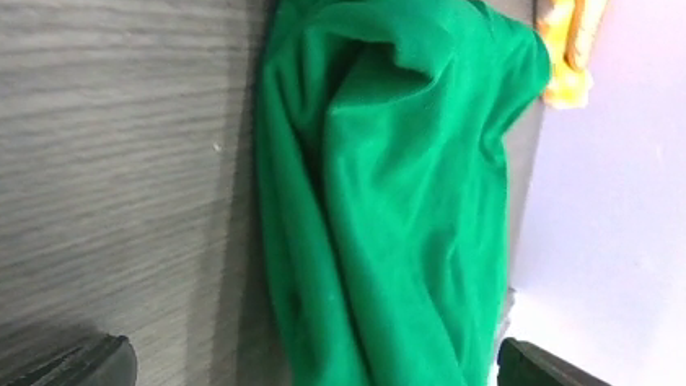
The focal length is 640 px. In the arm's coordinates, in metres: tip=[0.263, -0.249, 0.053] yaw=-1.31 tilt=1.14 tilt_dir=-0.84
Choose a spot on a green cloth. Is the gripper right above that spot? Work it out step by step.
Green cloth: pixel (395, 82)
Spot straight below the gripper: (163, 305)
Error right in the picture: about 0.061 m
Error up in the picture: about 0.051 m
Picture right, in the arm's axes = (cos(yaw), sin(yaw)) = (cos(-1.31), sin(-1.31)) = (0.258, -0.966)
Picture up, in the arm's axes = (-sin(yaw), cos(yaw)) = (0.966, 0.258)
Move = error right * picture right + error up * picture up = 0.061 * (0.258, -0.966) + 0.051 * (0.966, 0.258) = (0.065, -0.046) m
New position = tip + move = (0.263, -0.249) + (0.065, -0.046) = (0.328, -0.295) m
Distance to move = sqrt(0.065^2 + (-0.046)^2) = 0.080 m
Lined up (within 0.02 m)? 0.080 >= 0.02, so no
